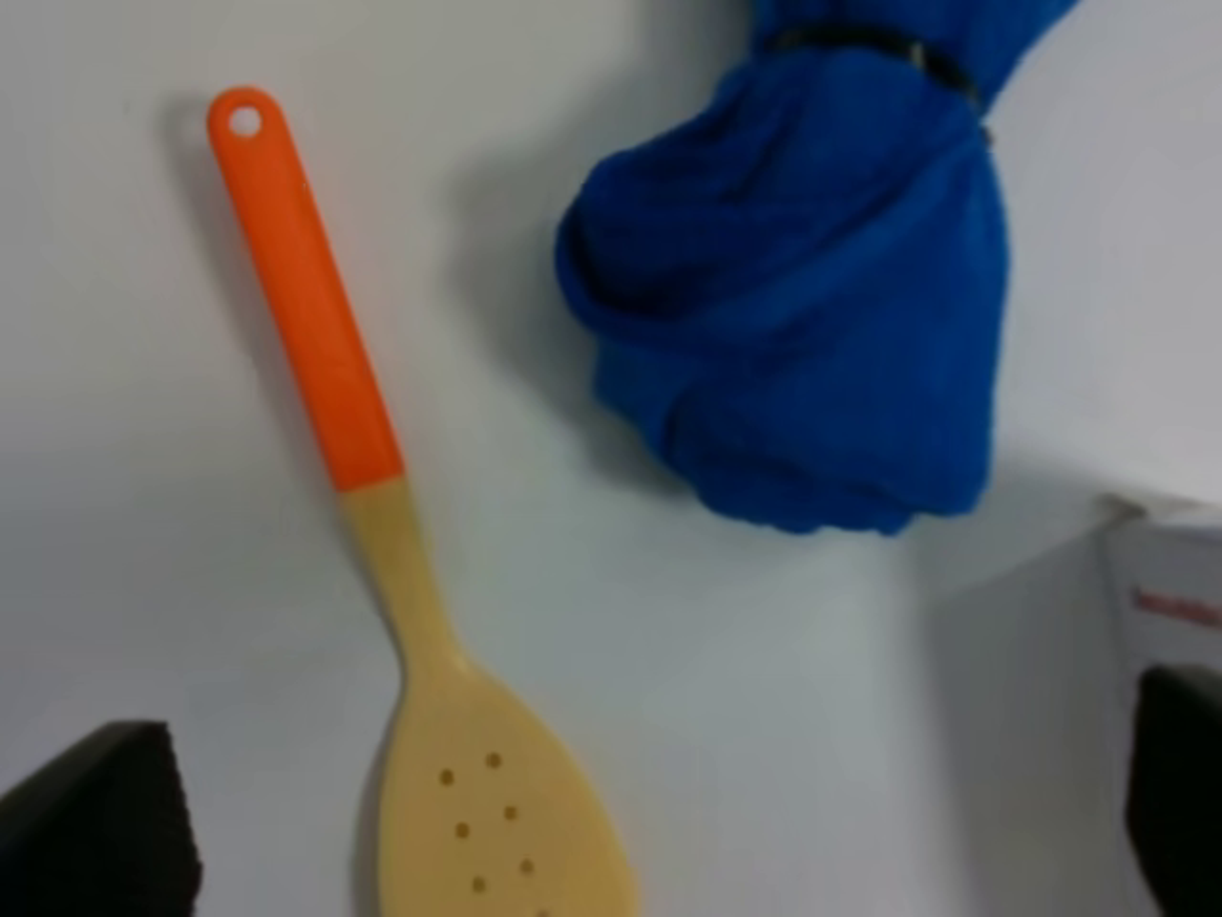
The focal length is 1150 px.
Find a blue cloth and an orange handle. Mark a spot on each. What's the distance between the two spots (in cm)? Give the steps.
Blue cloth: pixel (783, 268), depth ≈ 19.8 cm
Orange handle: pixel (252, 142), depth ≈ 21.4 cm
Offset across the image ≈ 9.9 cm
Depth offset = 21.4 - 19.8 = 1.6 cm
Distance = sqrt(offset across the image^2 + depth offset^2) = sqrt(9.9^2 + 1.6^2) = 10.0 cm
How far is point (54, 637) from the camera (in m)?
0.225
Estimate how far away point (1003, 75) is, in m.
0.208
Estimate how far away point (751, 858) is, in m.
0.245
